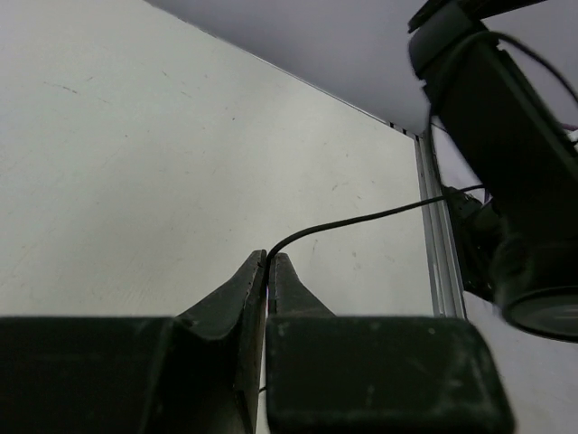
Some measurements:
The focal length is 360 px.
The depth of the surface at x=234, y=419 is 7 centimetres.
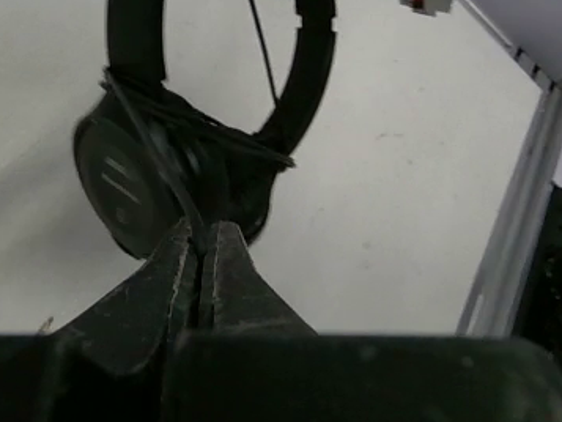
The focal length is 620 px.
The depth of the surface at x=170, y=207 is 25 centimetres.
